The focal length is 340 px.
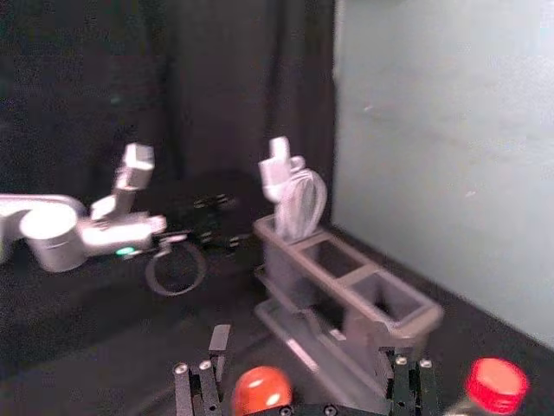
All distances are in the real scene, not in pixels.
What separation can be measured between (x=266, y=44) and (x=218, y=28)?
13.4cm

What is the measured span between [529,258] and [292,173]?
62.2 centimetres

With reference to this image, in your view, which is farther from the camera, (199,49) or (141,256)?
(199,49)

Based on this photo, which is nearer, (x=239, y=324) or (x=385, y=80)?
(x=239, y=324)

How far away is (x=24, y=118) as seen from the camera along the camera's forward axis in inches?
28.60

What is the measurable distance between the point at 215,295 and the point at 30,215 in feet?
0.930

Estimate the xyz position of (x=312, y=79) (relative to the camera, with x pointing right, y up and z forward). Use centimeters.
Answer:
(10.4, 36.9, 96.9)

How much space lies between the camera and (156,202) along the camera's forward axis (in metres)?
0.846

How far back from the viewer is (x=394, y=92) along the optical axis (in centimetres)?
85.5

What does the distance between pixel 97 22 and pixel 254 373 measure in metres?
0.755

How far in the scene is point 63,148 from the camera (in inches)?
30.95

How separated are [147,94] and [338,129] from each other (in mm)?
550

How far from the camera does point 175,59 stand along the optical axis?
0.826 m

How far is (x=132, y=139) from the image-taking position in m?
0.850

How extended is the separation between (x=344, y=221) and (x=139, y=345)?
0.809 m

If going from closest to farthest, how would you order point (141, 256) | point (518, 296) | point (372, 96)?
1. point (141, 256)
2. point (518, 296)
3. point (372, 96)

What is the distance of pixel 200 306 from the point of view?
0.535 meters

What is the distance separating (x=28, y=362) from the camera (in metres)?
0.451

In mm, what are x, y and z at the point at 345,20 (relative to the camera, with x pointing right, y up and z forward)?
(185, 502, 903)

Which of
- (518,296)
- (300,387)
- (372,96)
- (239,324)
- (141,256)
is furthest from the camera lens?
(372,96)

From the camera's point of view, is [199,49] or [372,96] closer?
[199,49]

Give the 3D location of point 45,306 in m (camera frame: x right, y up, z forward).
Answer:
(-0.369, -0.156, 0.539)

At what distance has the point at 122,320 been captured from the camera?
0.514m
